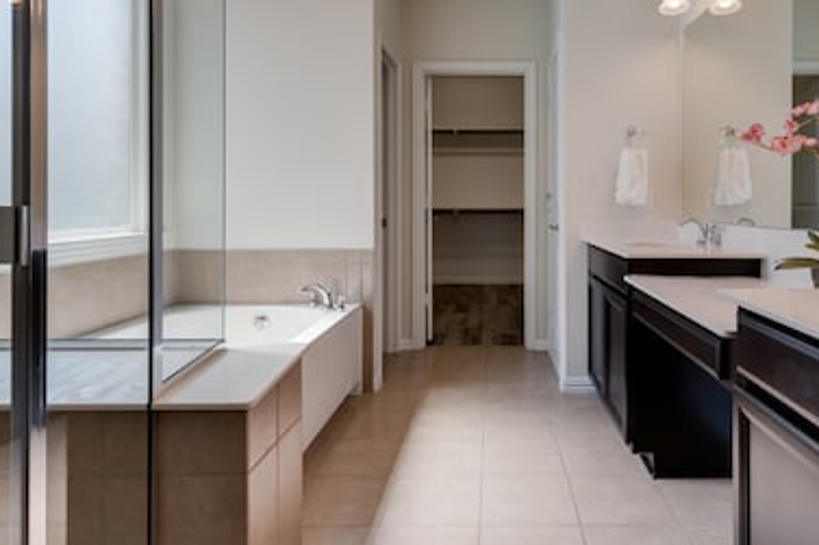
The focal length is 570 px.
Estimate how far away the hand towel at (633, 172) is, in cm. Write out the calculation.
Edges: (631, 146), (631, 206)
True size ≈ 34.4 cm
Size in the image = 206 − 146 = 60 px
Depth = focal length × true size ÷ size in the image = 570 × 34.4 ÷ 60 = 326.8 cm
